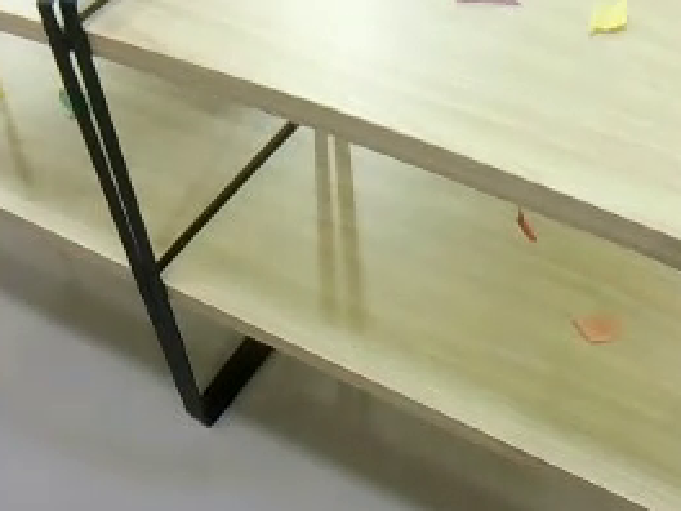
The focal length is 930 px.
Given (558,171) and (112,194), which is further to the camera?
(112,194)

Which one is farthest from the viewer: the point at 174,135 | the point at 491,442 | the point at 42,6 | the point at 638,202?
the point at 174,135

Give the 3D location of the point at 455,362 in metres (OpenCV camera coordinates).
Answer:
(0.062, 0.057, 0.495)

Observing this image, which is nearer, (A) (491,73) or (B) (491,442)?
(A) (491,73)

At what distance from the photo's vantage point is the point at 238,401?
2.230 ft

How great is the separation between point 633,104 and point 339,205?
25.8 centimetres

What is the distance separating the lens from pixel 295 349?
515mm

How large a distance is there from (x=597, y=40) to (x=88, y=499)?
1.527 feet

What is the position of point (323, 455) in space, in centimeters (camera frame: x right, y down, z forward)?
(-1.2, 14.0, 64.3)

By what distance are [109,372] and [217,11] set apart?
0.38 meters

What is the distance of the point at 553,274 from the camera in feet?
1.74

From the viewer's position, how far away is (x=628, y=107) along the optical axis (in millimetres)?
353

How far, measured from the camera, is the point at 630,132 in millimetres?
342

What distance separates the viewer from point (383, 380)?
1.610 feet

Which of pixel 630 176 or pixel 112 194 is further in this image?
pixel 112 194

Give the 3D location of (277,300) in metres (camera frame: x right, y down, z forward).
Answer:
(-0.036, 0.026, 0.535)

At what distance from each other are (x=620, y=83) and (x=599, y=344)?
0.18 m

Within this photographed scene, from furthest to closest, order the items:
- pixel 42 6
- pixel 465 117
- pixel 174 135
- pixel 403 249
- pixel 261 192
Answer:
pixel 174 135
pixel 261 192
pixel 403 249
pixel 42 6
pixel 465 117

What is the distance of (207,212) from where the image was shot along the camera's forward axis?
0.59 m

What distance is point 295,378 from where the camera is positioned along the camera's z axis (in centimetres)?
68.9

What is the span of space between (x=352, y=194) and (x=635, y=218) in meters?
0.29

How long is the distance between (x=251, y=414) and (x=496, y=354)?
238 millimetres

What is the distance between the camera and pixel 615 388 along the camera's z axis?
47.5cm
